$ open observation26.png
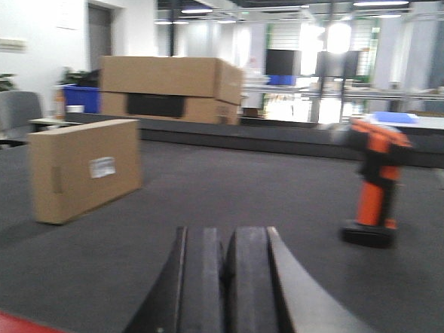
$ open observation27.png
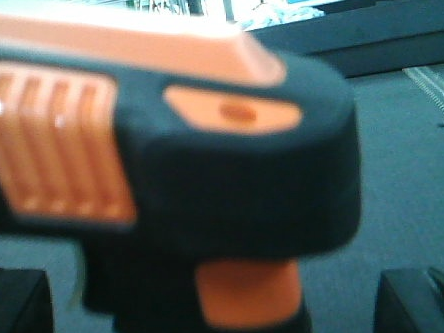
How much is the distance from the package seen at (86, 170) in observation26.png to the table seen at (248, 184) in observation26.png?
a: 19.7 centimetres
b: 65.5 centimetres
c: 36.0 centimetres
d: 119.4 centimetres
c: 36.0 centimetres
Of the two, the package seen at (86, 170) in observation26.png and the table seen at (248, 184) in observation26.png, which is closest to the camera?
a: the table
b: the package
b: the package
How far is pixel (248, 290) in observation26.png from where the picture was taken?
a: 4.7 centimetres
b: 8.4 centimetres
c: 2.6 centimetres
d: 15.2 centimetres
b: 8.4 centimetres
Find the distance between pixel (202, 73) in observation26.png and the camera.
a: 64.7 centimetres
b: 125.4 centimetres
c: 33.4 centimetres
b: 125.4 centimetres
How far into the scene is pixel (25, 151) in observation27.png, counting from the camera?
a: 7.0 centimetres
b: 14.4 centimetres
a: 7.0 centimetres
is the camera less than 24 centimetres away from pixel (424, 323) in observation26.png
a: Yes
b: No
b: No
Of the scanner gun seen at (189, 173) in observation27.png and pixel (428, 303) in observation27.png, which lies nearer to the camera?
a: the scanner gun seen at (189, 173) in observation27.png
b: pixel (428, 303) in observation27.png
a: the scanner gun seen at (189, 173) in observation27.png
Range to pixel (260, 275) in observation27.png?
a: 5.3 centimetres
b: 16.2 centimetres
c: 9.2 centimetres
c: 9.2 centimetres
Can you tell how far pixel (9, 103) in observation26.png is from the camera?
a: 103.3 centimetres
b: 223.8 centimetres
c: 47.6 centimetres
b: 223.8 centimetres
